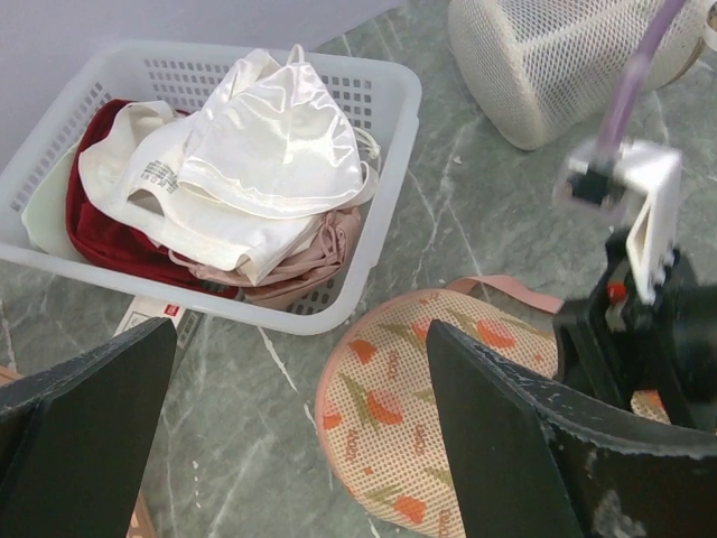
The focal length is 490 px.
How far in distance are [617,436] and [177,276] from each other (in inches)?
15.49

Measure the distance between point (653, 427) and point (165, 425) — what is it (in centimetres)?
40.2

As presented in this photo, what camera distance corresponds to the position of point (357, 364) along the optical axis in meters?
0.361

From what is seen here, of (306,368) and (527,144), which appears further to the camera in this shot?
(527,144)

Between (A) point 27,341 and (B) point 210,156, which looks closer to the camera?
(B) point 210,156

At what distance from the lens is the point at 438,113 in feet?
1.777

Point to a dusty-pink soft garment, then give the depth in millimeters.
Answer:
(322, 253), 408 millimeters

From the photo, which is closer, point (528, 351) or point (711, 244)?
point (528, 351)

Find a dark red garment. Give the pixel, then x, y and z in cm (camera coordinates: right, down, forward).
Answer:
(98, 219), at (-24.7, -4.7, 43.8)

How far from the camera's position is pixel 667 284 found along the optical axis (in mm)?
239

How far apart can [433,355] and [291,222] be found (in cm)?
28.8

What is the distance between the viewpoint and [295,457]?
38.0 centimetres

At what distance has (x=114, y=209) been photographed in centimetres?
41.5

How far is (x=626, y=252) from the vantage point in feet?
0.841

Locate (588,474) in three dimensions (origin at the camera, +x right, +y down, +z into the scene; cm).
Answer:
(2.9, 2.6, 6.4)

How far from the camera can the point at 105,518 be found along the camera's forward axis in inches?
3.88

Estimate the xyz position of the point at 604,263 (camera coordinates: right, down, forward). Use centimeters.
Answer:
(21.4, -0.4, 43.9)

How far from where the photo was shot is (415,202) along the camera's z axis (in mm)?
488

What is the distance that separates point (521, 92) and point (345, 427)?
11.69 inches
